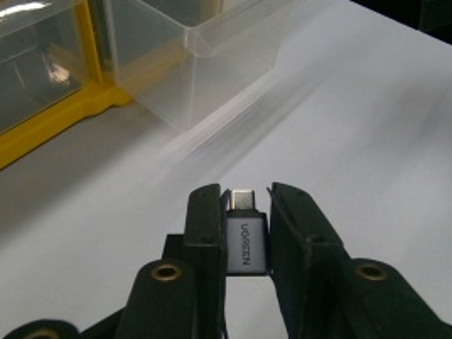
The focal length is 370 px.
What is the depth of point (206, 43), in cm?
18.8
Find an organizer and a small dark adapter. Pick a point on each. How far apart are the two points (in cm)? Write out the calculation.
Organizer: at (196, 41), depth ≈ 18.7 cm
Small dark adapter: at (248, 263), depth ≈ 8.5 cm
Difference in the image plane ≈ 9.6 cm
Depth difference = 18.7 − 8.5 = 10.2 cm
Distance = √(difference in the image plane² + depth difference²) = √(9.6² + 10.2²) = 14.0 cm
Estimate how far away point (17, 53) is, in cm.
21.7
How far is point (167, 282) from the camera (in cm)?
6.5
